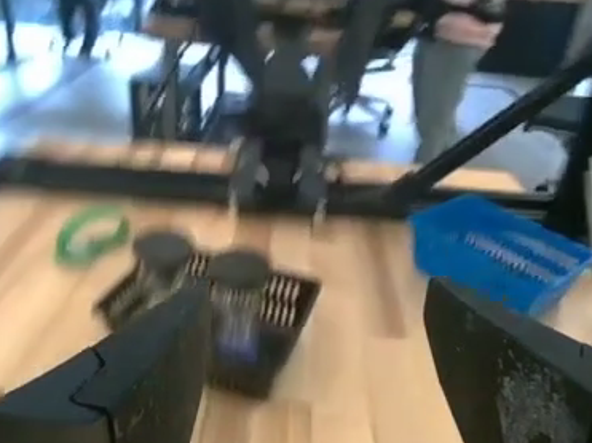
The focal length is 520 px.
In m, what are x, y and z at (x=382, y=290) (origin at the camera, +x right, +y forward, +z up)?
(0.087, 0.531, -0.070)

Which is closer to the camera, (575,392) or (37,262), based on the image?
(575,392)

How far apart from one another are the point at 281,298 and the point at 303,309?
0.023 m

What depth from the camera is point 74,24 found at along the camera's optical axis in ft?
13.108

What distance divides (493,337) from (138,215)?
591 millimetres

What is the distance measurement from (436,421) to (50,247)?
1.383 feet

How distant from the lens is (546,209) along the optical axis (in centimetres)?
67.5

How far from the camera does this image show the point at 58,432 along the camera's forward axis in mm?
45

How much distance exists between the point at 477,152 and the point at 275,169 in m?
0.241

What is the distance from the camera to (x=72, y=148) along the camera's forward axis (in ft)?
2.502

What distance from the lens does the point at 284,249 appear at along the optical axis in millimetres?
587

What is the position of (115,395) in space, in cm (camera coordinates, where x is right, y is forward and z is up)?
(-2.1, 6.0, -2.0)

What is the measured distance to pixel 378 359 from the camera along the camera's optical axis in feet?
1.462

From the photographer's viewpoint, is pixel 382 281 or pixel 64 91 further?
pixel 64 91

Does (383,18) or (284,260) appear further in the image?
(284,260)

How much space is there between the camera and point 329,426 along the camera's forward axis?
0.382m

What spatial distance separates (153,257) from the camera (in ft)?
1.243

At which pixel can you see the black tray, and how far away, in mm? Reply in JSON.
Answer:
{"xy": [241, 376], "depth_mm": 379}
